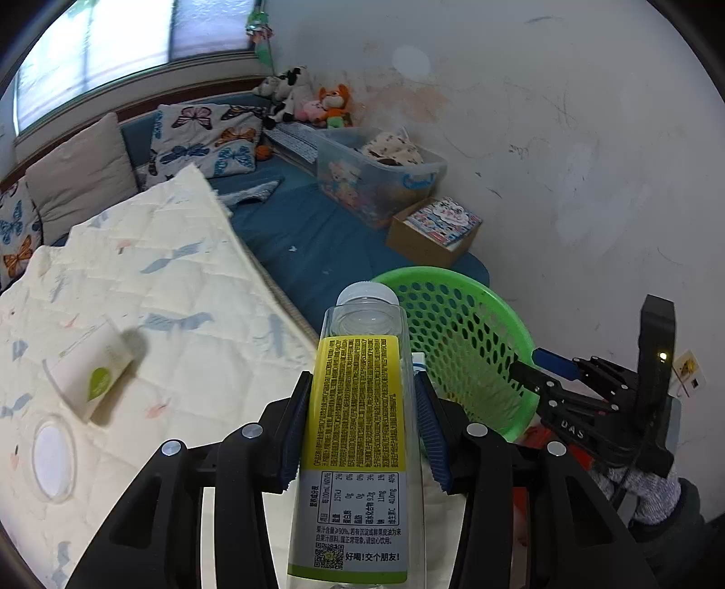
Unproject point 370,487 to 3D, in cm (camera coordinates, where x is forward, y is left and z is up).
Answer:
(7.1, -0.3, -5.4)

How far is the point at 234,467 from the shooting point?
0.06m

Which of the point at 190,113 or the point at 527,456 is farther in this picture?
the point at 190,113

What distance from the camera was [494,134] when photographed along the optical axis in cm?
68.2

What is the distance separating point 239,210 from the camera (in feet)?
2.90

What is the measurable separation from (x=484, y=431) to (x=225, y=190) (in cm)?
120.9

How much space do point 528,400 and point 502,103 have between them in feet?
2.74

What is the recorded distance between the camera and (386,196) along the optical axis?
0.83 metres

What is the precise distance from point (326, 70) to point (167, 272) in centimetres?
139.2

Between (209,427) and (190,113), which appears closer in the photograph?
(209,427)

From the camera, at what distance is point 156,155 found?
0.93 meters

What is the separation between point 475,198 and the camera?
0.85m

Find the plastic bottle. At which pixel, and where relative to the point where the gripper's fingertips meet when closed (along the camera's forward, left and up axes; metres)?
(357, 426), offset (-0.043, 0.001, -0.005)

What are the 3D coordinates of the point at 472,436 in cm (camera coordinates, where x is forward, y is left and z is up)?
(7.4, -3.4, -3.9)

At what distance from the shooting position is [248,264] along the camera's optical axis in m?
0.30

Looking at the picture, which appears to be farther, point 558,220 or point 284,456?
point 558,220

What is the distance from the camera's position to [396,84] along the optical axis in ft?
2.75

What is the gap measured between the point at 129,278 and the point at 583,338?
113.1cm
